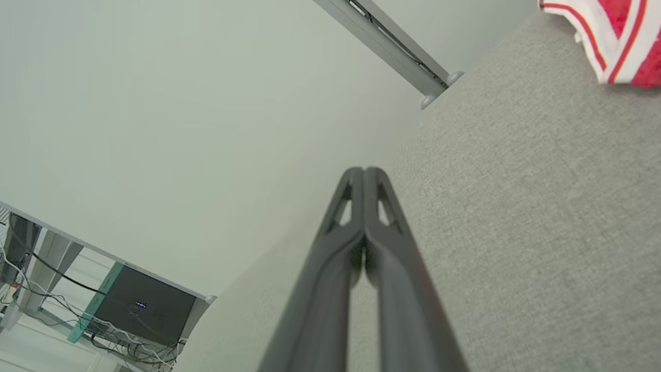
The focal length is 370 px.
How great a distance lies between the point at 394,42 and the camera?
0.649m

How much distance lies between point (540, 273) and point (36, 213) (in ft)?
4.253

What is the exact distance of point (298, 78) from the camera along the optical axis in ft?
2.337

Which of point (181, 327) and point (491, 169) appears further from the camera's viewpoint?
point (181, 327)

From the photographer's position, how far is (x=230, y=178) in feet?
2.996

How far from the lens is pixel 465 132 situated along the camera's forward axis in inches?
12.12

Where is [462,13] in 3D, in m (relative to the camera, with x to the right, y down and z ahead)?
(0.226, -0.299, 0.590)

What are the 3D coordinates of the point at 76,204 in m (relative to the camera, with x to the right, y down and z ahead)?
(-0.675, 0.048, 1.040)

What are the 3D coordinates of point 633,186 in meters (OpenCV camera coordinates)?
(0.148, 0.001, 0.163)

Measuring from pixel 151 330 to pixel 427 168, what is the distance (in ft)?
6.685

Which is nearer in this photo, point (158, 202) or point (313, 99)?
point (313, 99)

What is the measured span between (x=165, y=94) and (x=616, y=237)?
2.639 ft

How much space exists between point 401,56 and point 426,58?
0.046 m

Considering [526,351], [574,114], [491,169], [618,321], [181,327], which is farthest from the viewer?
[181,327]

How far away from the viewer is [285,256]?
1.723 feet

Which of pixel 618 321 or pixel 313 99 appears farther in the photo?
pixel 313 99

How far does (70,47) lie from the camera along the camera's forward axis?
0.730m

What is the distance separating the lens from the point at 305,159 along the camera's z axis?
844mm

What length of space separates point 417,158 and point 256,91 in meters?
0.483

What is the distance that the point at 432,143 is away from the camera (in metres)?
0.346

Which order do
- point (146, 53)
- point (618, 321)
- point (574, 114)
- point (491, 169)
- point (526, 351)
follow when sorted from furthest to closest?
point (146, 53) → point (491, 169) → point (574, 114) → point (526, 351) → point (618, 321)

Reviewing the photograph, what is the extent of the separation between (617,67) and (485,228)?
120 mm

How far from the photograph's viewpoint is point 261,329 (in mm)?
434
